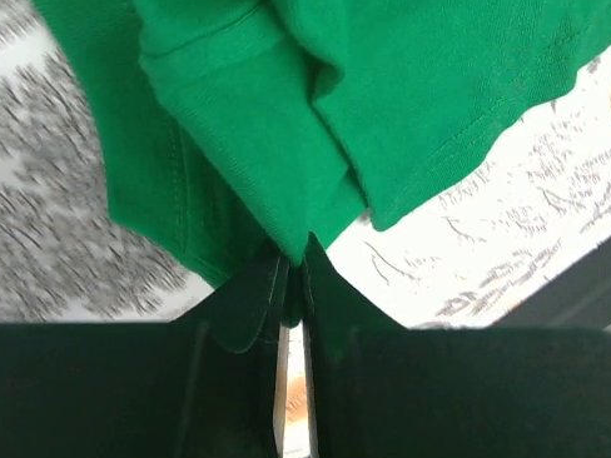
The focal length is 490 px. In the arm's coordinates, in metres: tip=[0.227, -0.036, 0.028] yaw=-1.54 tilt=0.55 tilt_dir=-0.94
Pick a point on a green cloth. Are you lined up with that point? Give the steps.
Green cloth: at (349, 31)
Going straight down, the gripper lands at: (269, 210)
Offset right in the picture ≈ 0.028 m
Offset up in the picture ≈ 0.054 m
Picture right, in the arm's axes = (cos(yaw), sin(yaw)) = (cos(-1.54), sin(-1.54)) = (0.031, -1.000)
Picture up, in the arm's axes = (-sin(yaw), cos(yaw)) = (1.000, 0.031)
Move = offset right · picture right + offset up · picture up = 0.028 · (0.031, -1.000) + 0.054 · (1.000, 0.031) = (0.055, -0.026) m
Goal = tip + move = (0.227, -0.036) + (0.055, -0.026) = (0.282, -0.062) m
Length of the move = √(0.055² + (-0.026)²) = 0.061 m
Lined up (within 0.02 m)? 0.061 ≥ 0.02, so no
